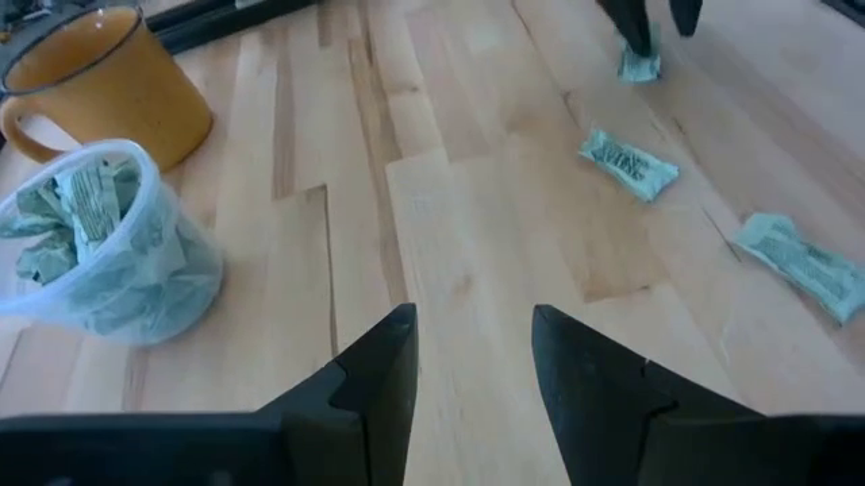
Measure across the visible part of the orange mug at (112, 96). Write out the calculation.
Real span ≈ 13.9 cm
Endpoints: (30, 157), (169, 56)
Span in pixels = √((169 − 30)² + (157 − 56)²) = 172 px
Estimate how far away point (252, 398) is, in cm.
23.2
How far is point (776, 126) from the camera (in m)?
0.249
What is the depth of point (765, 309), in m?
0.196
